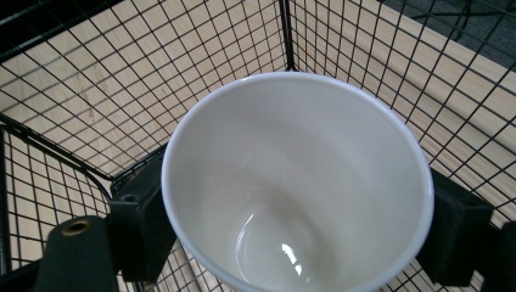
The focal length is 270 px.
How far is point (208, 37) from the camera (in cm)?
31.3
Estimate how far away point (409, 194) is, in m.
0.069
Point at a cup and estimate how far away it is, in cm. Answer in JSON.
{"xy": [298, 183], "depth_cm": 10.8}
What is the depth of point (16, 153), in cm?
28.2
